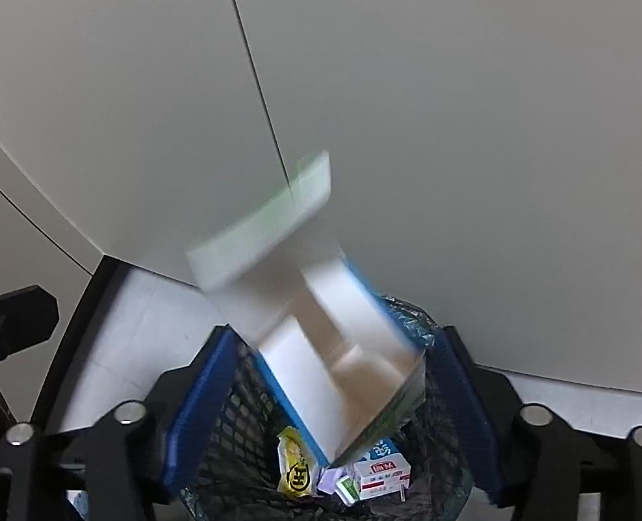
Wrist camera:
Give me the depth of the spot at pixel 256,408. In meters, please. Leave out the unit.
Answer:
0.478
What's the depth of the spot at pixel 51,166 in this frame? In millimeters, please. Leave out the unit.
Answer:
380
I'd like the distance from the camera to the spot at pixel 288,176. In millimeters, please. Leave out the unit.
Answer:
251
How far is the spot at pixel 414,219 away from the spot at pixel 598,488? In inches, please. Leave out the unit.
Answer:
7.8
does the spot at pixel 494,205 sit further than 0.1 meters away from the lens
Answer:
yes
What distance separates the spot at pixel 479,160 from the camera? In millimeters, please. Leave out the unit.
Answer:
179
